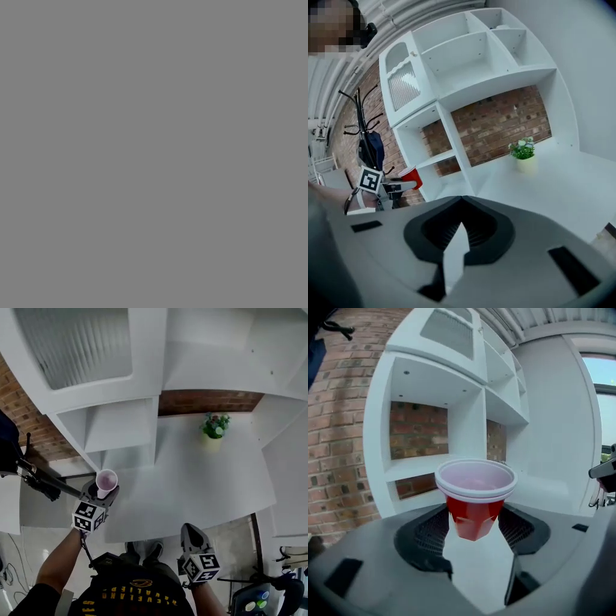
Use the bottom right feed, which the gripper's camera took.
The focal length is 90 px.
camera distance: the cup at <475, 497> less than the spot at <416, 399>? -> Yes
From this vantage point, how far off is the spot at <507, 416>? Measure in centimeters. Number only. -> 57.3
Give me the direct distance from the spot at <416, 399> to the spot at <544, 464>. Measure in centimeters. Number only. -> 102.8
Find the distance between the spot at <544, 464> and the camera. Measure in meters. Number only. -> 0.637
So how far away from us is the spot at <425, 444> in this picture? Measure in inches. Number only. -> 18.6
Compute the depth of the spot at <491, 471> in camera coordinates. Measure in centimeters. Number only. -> 9.2
